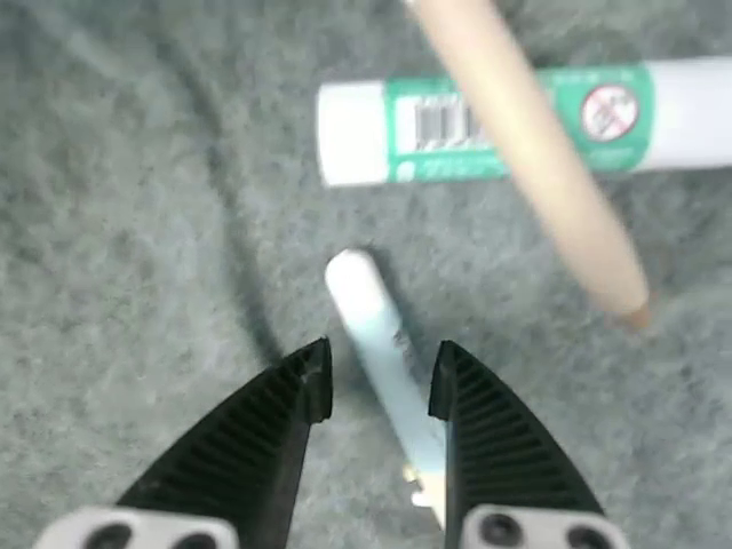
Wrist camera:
Operator: How far is the thin pale-blue stick at [360, 292] from where the picture was taken? No need to be exact.
Robot: Its depth is about 12 centimeters.
Operator: Identify the one closer to the camera: pixel [308, 175] or pixel [655, 405].
Robot: Pixel [308, 175] is closer.
Operator: How far back from the lens is pixel [392, 25]? No need to be exact.
Robot: Roughly 10 centimeters.
Operator: Say the depth of pixel [609, 368]. No need to be exact.
Robot: Somewhere near 14 centimeters.
Operator: Which sits in front relative to the camera, pixel [533, 201] or pixel [240, 317]?
Robot: Pixel [533, 201].
Operator: the depth at pixel [84, 152]? No need to be exact.
Robot: Depth: 11 centimeters.
Operator: The thin pale-blue stick at [360, 292] to pixel [655, 405], how far? No need to be exact.
Robot: Roughly 9 centimeters.
Operator: What's the spatial distance between pixel [84, 152] and pixel [392, 25]? No need to be exact.
Robot: Somewhere around 7 centimeters.
